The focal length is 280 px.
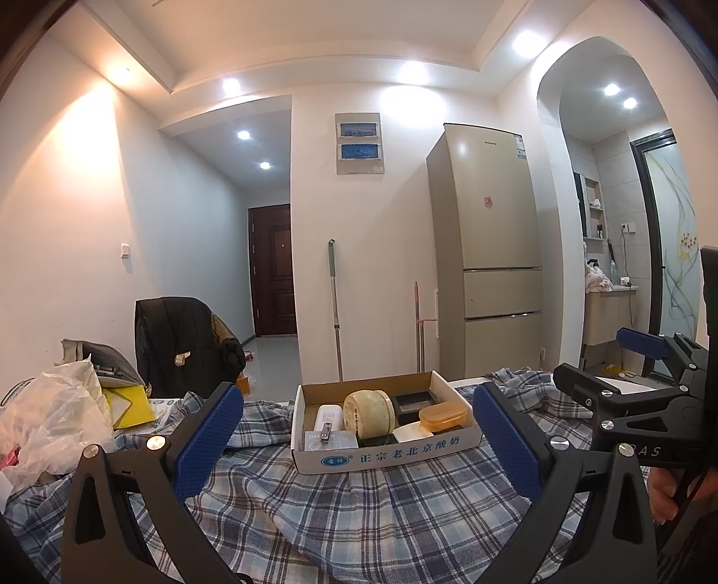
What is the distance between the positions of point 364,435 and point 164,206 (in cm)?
258.4

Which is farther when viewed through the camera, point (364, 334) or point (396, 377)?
point (364, 334)

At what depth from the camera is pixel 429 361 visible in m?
1.83

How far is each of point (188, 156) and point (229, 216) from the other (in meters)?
1.33

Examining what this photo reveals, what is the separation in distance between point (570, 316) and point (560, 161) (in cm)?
105.0

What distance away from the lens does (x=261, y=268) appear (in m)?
4.32

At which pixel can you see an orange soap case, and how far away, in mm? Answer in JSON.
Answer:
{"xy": [443, 416], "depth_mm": 318}

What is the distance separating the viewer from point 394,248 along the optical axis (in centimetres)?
176.2

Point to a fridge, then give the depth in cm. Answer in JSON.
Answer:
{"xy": [488, 251], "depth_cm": 129.6}

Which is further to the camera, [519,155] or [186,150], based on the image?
[186,150]

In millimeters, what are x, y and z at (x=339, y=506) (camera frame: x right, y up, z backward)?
(-20, -206, -225)

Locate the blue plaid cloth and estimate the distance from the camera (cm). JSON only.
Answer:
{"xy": [359, 517], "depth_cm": 20.8}

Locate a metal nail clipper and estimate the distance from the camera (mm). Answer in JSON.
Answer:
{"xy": [326, 433], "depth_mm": 311}

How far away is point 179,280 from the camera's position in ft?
7.31

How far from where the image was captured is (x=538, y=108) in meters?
1.26

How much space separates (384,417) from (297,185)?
1727mm

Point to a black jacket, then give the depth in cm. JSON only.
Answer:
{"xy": [183, 350], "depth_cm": 124.1}

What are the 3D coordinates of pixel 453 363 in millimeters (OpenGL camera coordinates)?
(562, -357, -1543)

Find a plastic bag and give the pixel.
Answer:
[53, 413]

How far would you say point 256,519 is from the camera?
0.648ft

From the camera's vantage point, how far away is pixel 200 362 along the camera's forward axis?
4.121 feet

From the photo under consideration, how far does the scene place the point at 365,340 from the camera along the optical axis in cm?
179.3
